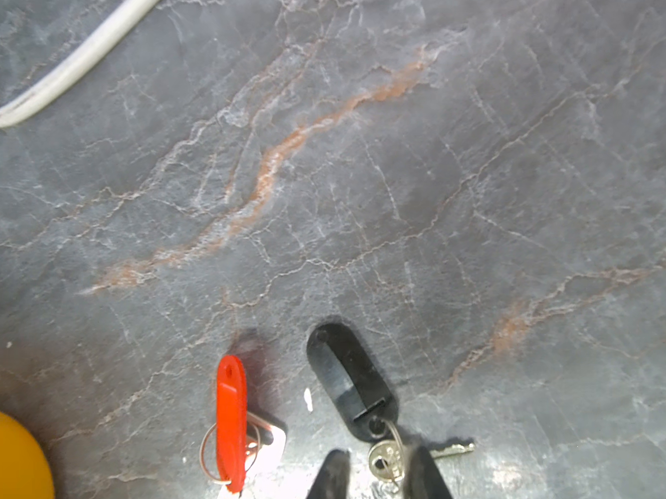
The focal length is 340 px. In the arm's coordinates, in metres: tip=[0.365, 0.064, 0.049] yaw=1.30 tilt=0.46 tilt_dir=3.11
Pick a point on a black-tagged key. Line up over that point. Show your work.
Black-tagged key: at (349, 381)
Going straight down, the gripper lands at: (391, 401)
Gap right in the image ≈ -0.016 m
Gap up in the image ≈ 0.007 m
Image right, in the arm's axes = (cos(yaw), sin(yaw)) = (cos(1.30), sin(1.30)) = (0.267, 0.964)
Image up, in the arm's axes = (-sin(yaw), cos(yaw)) = (-0.964, 0.267)
Move = gap right * image right + gap up * image up = -0.016 * (0.267, 0.964) + 0.007 * (-0.964, 0.267) = (-0.011, -0.014) m
Goal = tip + move = (0.365, 0.064) + (-0.011, -0.014) = (0.354, 0.050) m
Length of the move = sqrt((-0.011)^2 + (-0.014)^2) = 0.018 m
Lined up before the move (within 0.02 m)? 0.018 < 0.02, so yes
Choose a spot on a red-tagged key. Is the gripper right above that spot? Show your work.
Red-tagged key: at (230, 417)
Going straight down, the gripper lands at: (391, 401)
Gap right in the image ≈ -0.061 m
Gap up in the image ≈ -0.005 m
Image right, in the arm's axes = (cos(yaw), sin(yaw)) = (cos(1.30), sin(1.30)) = (0.267, 0.964)
Image up, in the arm's axes = (-sin(yaw), cos(yaw)) = (-0.964, 0.267)
Move = gap right * image right + gap up * image up = -0.061 * (0.267, 0.964) + (-0.005) * (-0.964, 0.267) = (-0.011, -0.060) m
Goal = tip + move = (0.365, 0.064) + (-0.011, -0.060) = (0.354, 0.004) m
Length of the move = sqrt((-0.011)^2 + (-0.060)^2) = 0.061 m
Lined up (within 0.02 m)? 0.061 >= 0.02, so no
